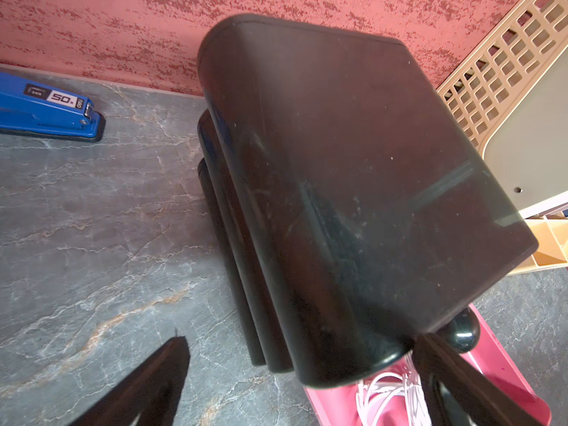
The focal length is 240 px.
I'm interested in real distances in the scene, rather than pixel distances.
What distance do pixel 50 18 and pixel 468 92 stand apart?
1.855 feet

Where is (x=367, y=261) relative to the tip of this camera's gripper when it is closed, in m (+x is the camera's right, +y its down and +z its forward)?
(0.028, -0.030, 0.005)

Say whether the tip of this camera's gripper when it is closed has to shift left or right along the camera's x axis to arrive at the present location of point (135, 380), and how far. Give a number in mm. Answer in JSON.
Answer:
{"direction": "left", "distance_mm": 51}

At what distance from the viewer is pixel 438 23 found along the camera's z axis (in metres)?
0.321

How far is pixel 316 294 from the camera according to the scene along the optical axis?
0.092 metres

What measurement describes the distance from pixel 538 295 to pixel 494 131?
307mm

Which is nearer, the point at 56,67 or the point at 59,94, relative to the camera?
the point at 59,94

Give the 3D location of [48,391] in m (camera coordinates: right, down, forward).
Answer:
(-0.176, 0.125, 0.196)

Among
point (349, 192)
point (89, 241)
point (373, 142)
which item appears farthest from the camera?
point (89, 241)

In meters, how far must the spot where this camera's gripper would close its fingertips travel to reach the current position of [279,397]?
0.181

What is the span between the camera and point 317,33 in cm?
15.5

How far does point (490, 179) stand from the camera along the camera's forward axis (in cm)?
15.9

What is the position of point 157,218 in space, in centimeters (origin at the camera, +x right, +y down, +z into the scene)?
(-13.4, 0.6, 26.9)

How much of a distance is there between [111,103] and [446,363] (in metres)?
0.389

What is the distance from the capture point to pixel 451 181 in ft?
0.476

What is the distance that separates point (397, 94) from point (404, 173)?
65 millimetres

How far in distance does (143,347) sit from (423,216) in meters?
0.246

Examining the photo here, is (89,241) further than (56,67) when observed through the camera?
No

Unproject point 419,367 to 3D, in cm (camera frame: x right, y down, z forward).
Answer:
(5.3, 5.6, 9.0)

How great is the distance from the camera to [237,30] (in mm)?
135

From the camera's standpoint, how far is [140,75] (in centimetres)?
34.3

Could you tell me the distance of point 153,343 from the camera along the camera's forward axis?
8.82 inches

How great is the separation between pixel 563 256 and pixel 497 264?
345 mm

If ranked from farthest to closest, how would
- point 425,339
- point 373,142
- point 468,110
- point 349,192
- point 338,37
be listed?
point 468,110 → point 338,37 → point 373,142 → point 349,192 → point 425,339

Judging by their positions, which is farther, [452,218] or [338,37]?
[338,37]

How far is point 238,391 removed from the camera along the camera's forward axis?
227mm

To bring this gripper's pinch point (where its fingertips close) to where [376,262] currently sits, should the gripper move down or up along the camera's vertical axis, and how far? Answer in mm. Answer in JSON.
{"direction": "up", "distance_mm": 30}
